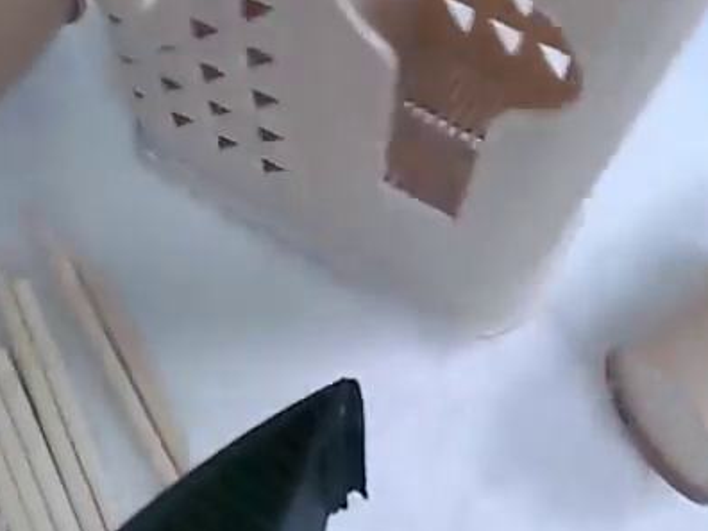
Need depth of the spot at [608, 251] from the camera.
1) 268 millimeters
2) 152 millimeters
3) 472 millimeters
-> 1
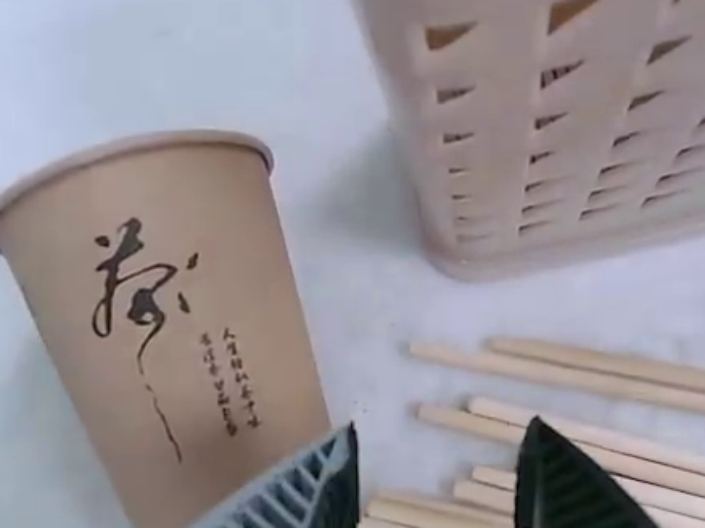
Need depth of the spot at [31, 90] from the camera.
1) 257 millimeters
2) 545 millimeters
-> 1
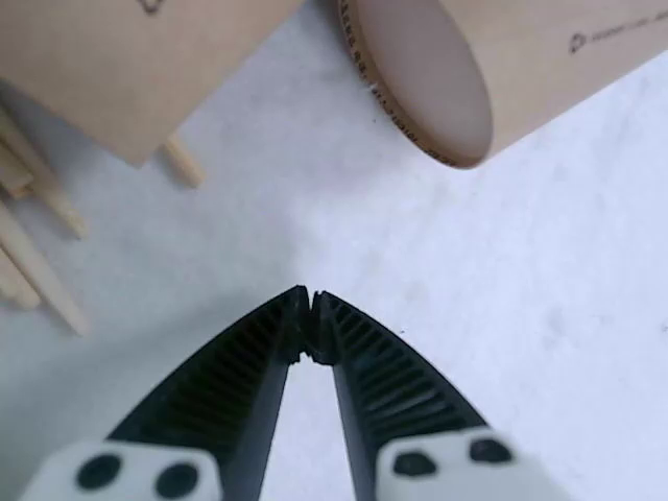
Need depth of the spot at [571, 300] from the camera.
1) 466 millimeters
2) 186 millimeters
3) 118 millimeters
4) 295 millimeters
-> 2
